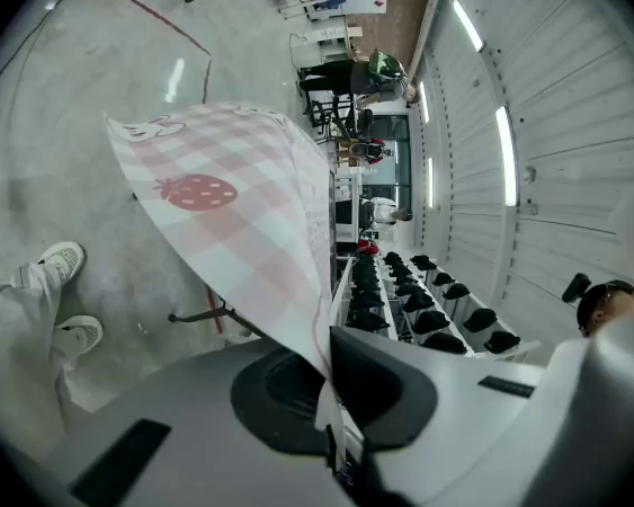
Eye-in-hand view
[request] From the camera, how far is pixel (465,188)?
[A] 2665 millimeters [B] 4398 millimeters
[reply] A
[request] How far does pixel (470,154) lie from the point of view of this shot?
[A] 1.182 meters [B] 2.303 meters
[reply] B
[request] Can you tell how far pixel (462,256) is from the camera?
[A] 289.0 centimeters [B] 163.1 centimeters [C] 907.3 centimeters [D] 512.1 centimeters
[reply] A
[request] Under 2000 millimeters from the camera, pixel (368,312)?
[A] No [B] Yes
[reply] B
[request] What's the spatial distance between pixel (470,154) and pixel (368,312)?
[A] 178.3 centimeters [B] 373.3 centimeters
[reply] B
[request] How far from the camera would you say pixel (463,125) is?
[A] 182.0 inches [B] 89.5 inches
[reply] B
